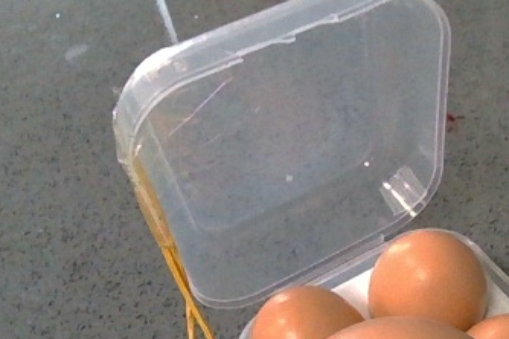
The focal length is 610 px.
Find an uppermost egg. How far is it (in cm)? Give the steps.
Pixel: (430, 277)
Edges: (373, 268), (486, 285)
Apparent size = sqrt((486 - 373)**2 + (285 - 268)**2) = 114 px
Actual size ~ 4.0 cm
Distance = focal length * actual size / apparent size = 610 * 4.0 / 114 = 21.4 cm
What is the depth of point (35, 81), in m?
0.435
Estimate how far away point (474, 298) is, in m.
0.207
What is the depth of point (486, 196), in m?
0.309
